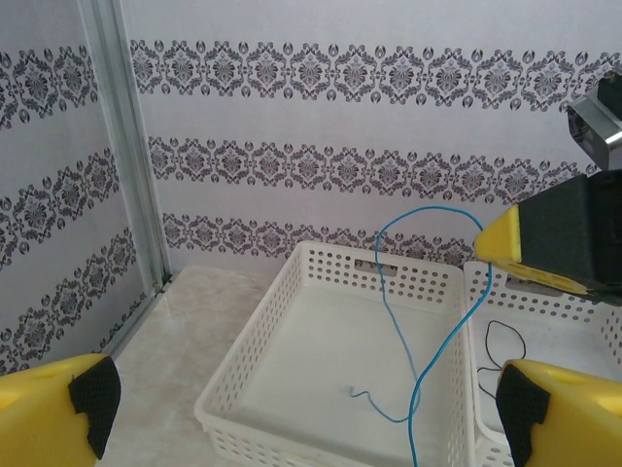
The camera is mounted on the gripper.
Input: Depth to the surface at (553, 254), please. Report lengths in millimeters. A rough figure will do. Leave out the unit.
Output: 200
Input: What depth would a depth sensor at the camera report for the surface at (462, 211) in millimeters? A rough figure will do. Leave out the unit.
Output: 572
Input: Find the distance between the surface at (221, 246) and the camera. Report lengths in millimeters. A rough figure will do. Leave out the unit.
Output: 673
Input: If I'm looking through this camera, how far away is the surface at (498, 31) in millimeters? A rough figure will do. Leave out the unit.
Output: 455
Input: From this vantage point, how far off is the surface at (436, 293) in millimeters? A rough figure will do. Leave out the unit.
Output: 586
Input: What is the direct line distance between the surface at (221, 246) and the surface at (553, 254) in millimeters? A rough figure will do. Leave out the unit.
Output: 549
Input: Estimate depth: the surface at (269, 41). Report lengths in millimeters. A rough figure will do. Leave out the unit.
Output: 499
